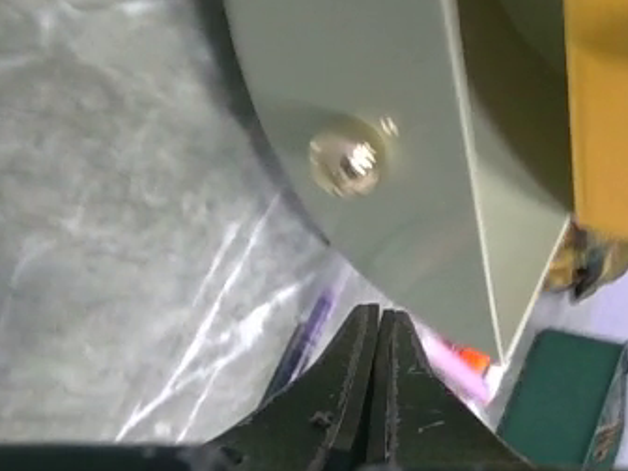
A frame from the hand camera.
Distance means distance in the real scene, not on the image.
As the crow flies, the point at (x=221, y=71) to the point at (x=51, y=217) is eight centimetres.
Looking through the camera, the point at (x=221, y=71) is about twenty-five centimetres away.
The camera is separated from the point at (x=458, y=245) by twenty-three centimetres.
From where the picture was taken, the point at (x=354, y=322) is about thirteen centimetres away.
